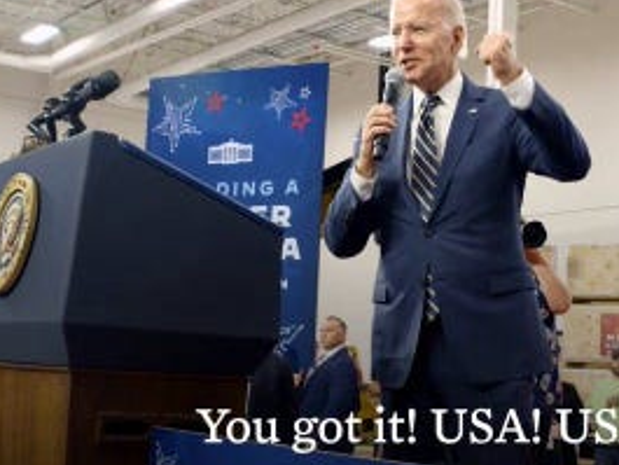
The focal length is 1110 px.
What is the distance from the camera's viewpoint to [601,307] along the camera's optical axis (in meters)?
12.5

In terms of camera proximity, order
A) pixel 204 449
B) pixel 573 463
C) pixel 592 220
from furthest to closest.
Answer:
1. pixel 592 220
2. pixel 573 463
3. pixel 204 449

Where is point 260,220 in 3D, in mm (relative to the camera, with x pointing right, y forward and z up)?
(-102, 2376, 25)

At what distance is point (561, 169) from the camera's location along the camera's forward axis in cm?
200

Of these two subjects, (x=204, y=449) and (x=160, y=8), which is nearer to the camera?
(x=204, y=449)

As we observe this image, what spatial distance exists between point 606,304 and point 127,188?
11.0 m

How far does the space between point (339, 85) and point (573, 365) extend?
742 centimetres

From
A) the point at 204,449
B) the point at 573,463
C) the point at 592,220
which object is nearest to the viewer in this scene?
the point at 204,449

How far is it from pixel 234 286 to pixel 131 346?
0.85 ft

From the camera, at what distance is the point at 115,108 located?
20.1 meters

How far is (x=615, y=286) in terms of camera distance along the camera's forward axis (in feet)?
40.8

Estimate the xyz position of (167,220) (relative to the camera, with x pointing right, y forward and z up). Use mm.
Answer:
(-275, 2201, 24)

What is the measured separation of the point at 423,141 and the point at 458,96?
0.37 ft

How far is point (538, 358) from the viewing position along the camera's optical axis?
6.50 ft

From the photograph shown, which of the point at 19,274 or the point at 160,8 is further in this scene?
the point at 160,8

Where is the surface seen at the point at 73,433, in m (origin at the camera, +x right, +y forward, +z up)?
(-0.42, 2.07, -0.36)

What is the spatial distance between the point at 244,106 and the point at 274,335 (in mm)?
3308

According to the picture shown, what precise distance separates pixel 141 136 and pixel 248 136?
15042mm

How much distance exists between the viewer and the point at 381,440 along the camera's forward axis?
211cm

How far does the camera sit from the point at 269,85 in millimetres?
5487

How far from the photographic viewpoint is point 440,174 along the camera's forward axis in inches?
82.1

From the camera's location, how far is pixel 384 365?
2062 millimetres

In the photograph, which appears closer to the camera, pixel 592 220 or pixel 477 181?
pixel 477 181
